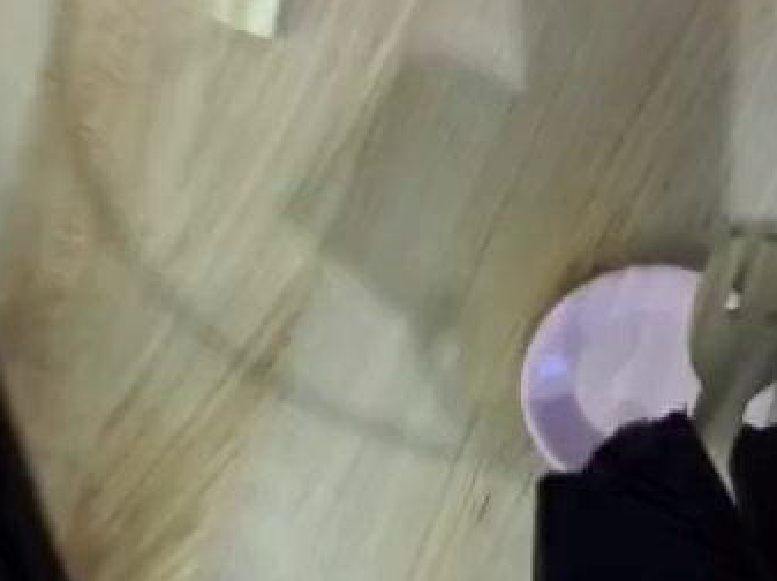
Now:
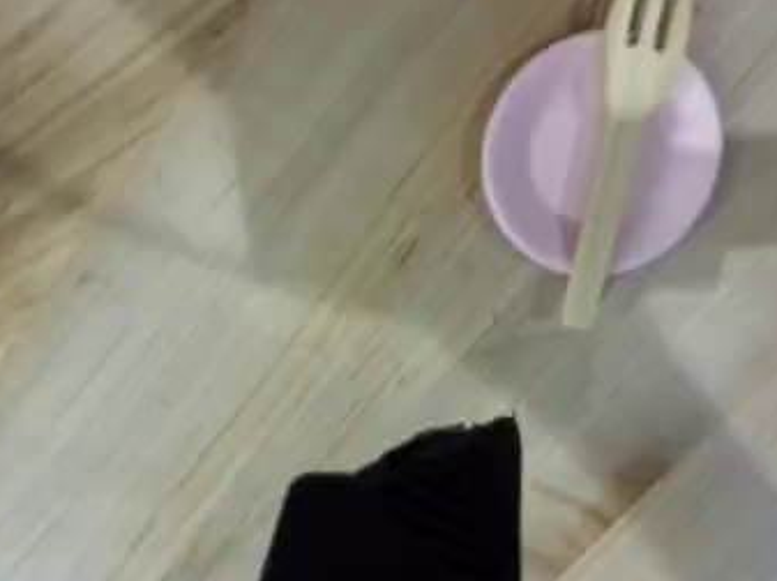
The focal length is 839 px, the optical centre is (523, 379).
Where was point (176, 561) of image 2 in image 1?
out of view
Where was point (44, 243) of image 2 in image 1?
[174, 562]
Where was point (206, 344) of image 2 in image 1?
out of view
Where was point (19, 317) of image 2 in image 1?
out of view
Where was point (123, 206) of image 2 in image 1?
[228, 520]
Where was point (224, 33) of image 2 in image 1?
[275, 362]
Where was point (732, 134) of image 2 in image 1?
out of view
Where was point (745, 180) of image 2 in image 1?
out of view
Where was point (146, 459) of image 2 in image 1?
out of view
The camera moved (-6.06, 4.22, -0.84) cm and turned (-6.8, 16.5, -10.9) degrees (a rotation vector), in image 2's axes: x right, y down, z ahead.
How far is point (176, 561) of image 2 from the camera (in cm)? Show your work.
Match in image 1: out of view, so can't triangulate
Depth by eye: about 32.9 cm
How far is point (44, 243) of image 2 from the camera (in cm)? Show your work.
Match in image 1: (174, 562)
Lens distortion: small
Corrected for the turn = (174, 562) rotated by (6.8, -16.5, 10.9) degrees = (-174, 378)
Disparity in x = -174 - 44 = -218 px
Pixels from centre = -174 - 523 = -697 px
Depth = (focal length * move right - pixels from centre * move ahead) / disparity = (839 * (-6.06) - (-697) * (-0.84)) / (-218) = (-5084.34 - 585.48) / (-218) = -5669.82 / (-218) = 26.0 cm
